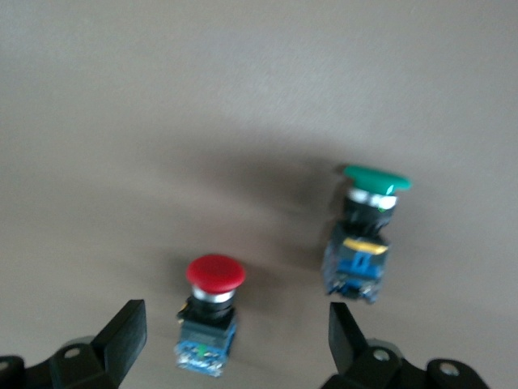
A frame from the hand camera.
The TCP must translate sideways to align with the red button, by 0.018 m left.
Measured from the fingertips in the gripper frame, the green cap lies 0.073 m right, 0.066 m up and 0.023 m forward.
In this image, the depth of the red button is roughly 0.209 m.
